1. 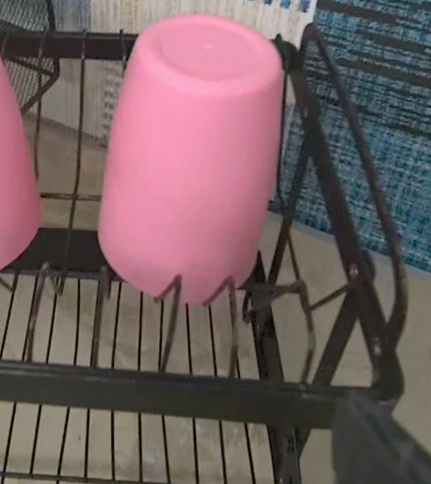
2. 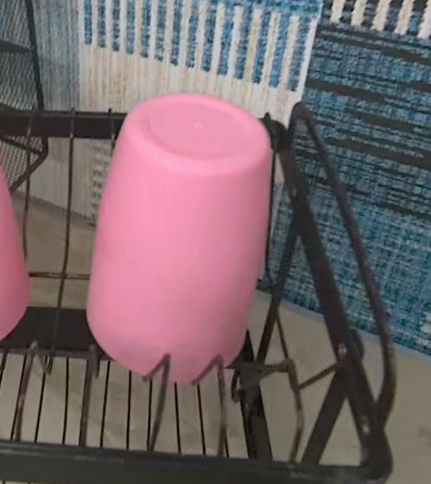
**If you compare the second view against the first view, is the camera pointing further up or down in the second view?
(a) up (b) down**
(a) up

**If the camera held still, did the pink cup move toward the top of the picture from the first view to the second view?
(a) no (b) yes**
(a) no

